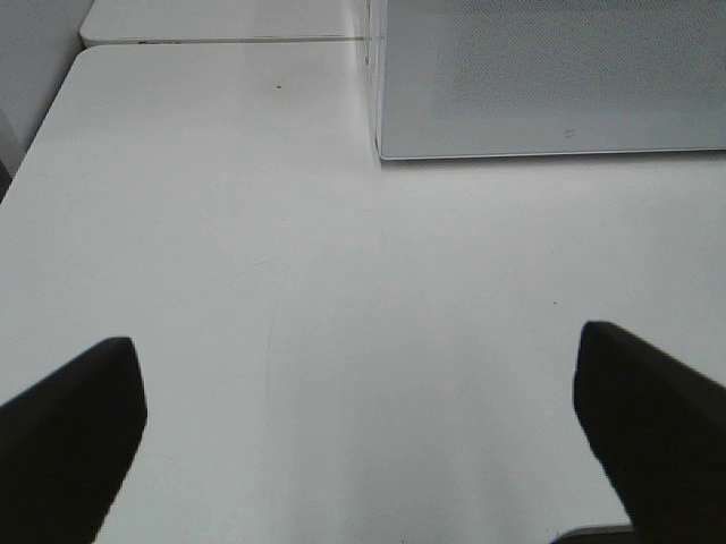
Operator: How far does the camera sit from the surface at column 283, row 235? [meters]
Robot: Roughly 0.500 meters.
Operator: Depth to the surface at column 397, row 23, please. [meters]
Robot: Roughly 0.435 meters.
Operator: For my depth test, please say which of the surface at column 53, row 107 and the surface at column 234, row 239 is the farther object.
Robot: The surface at column 53, row 107.
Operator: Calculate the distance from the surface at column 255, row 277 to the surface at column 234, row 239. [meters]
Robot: Roughly 0.048 meters.
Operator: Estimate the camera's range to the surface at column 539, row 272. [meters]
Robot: Roughly 0.474 meters.
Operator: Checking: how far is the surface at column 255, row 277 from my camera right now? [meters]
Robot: Roughly 0.468 meters.
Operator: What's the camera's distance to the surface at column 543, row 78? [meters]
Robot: Roughly 0.484 meters.
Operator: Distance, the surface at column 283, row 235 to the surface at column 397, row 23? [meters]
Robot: Roughly 0.200 meters.
